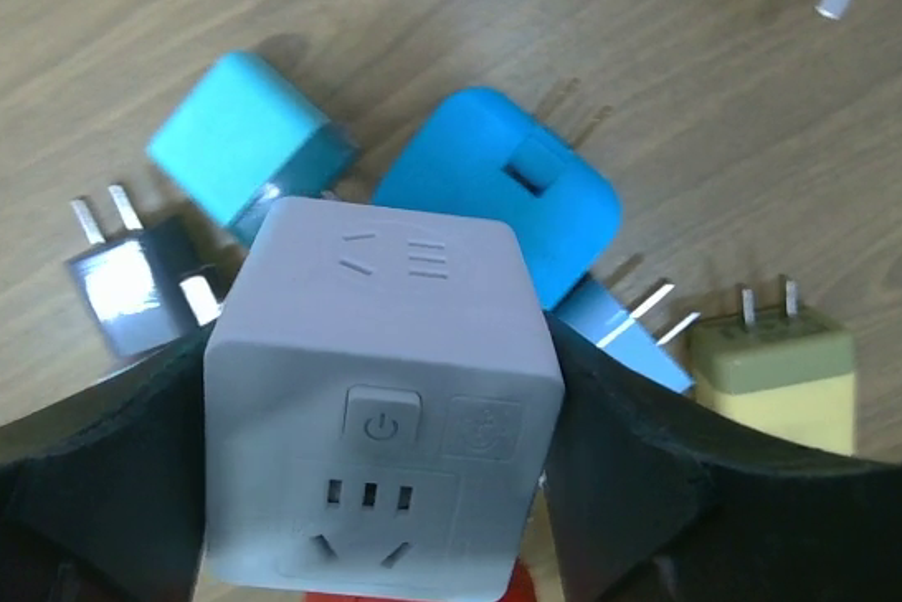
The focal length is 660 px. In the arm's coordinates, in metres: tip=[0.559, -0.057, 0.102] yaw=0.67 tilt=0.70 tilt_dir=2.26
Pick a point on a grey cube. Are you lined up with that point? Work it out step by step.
Grey cube: at (387, 320)
Spot straight below the gripper: (381, 327)
Offset right in the picture ~ 0.003 m
Offset up in the picture ~ 0.014 m
Picture right, in the arm's axes = (cos(yaw), sin(yaw)) = (cos(0.67), sin(0.67)) = (0.784, 0.621)
Picture up, in the arm's axes = (-sin(yaw), cos(yaw)) = (-0.621, 0.784)
Move = offset right * picture right + offset up * picture up = 0.003 * (0.784, 0.621) + 0.014 * (-0.621, 0.784) = (-0.006, 0.013) m
Goal = tip + move = (0.559, -0.057) + (-0.006, 0.013) = (0.553, -0.044) m
Distance to move = sqrt((-0.006)**2 + 0.013**2) = 0.014 m
Lined up (within 0.02 m)? 0.014 < 0.02, so yes
